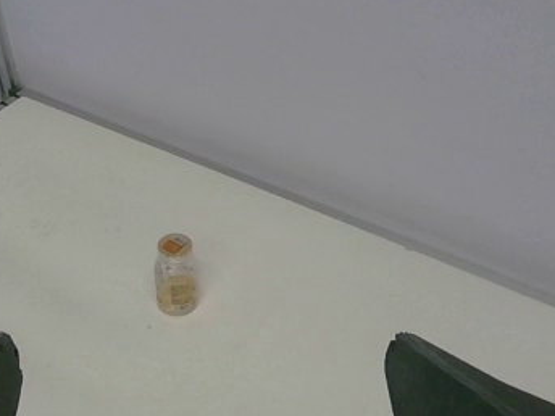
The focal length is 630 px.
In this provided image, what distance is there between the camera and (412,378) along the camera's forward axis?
132 mm

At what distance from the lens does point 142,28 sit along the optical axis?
35.71 inches

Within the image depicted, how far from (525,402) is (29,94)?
1.125 metres

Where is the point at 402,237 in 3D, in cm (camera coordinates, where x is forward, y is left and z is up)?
(86.8, -16.6, -4.2)

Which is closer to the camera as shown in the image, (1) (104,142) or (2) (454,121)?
(2) (454,121)

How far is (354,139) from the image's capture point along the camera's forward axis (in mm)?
844

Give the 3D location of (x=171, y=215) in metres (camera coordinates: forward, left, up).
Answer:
(0.859, 0.147, -0.011)

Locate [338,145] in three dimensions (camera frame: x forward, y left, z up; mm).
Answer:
(862, -78, 80)

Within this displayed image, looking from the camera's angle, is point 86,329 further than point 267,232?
No

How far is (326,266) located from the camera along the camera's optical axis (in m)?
0.808

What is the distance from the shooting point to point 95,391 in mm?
641

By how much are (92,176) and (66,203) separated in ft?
0.225

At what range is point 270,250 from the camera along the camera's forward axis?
2.693 feet

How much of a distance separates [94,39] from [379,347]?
0.626 metres

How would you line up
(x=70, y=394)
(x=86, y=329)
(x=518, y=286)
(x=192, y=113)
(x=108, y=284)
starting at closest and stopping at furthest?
(x=70, y=394) → (x=86, y=329) → (x=108, y=284) → (x=518, y=286) → (x=192, y=113)

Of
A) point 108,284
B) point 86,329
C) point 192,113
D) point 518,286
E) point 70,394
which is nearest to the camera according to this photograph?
point 70,394

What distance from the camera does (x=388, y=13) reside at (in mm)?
731

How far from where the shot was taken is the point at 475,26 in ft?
2.285

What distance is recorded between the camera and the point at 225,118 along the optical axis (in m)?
0.929

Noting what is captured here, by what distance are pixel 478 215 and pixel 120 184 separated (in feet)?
1.602

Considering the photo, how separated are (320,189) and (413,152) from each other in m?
0.156

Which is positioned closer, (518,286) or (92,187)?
(518,286)

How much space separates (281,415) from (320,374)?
6.8 centimetres
